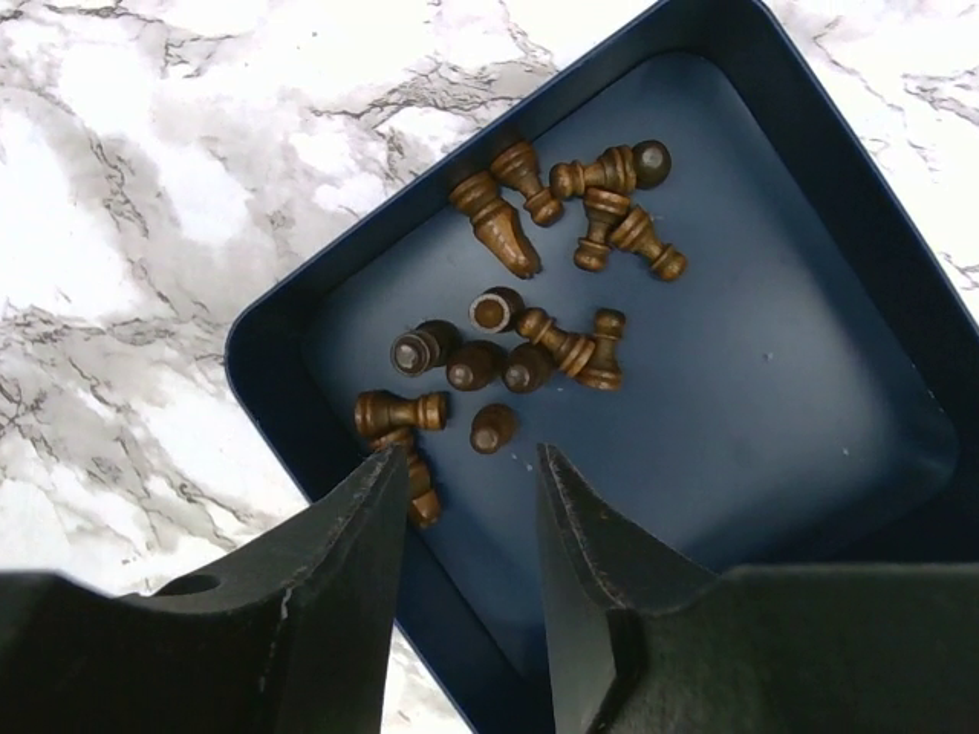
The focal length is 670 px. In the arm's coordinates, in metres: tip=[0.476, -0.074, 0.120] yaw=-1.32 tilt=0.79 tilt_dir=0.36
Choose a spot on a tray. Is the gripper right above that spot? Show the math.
Tray: pixel (813, 431)
Where the gripper would land: (508, 404)
Error right in the picture ~ 0.108 m
Error up in the picture ~ -0.009 m
Picture right, in the arm's axes = (cos(yaw), sin(yaw)) = (cos(-1.32), sin(-1.32)) = (0.248, -0.969)
Picture up, in the arm's axes = (-sin(yaw), cos(yaw)) = (0.969, 0.248)
Move = error right * picture right + error up * picture up = 0.108 * (0.248, -0.969) + (-0.009) * (0.969, 0.248) = (0.018, -0.107) m
Goal = tip + move = (0.476, -0.074) + (0.018, -0.107) = (0.494, -0.181) m
Distance to move = sqrt(0.018**2 + (-0.107)**2) = 0.109 m
Lined up (within 0.02 m)? 0.109 >= 0.02, so no
